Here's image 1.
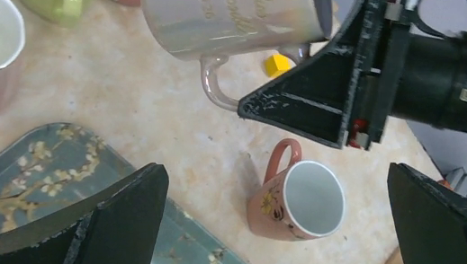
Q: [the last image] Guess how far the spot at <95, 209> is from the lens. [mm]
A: roughly 100 millimetres
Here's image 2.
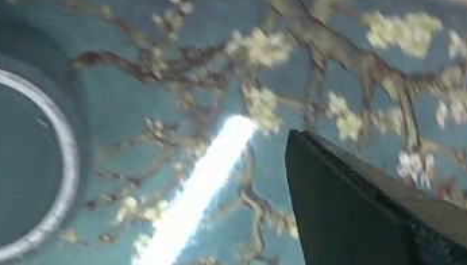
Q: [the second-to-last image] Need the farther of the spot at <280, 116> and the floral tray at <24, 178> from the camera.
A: the floral tray at <24, 178>
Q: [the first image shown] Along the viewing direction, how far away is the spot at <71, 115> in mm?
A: roughly 422 millimetres
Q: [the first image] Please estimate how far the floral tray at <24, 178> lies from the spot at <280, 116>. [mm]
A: roughly 252 millimetres
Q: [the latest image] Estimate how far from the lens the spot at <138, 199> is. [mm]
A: roughly 305 millimetres
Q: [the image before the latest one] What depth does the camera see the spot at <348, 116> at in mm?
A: roughly 240 millimetres
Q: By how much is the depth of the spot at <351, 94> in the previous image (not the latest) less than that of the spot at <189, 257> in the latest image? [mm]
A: 90 millimetres
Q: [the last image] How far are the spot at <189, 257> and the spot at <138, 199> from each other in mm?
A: roughly 45 millimetres
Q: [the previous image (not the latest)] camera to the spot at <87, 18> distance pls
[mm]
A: roughly 469 millimetres
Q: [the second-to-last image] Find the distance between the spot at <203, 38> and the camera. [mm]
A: roughly 259 millimetres
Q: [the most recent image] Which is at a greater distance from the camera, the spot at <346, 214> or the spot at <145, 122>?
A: the spot at <145, 122>
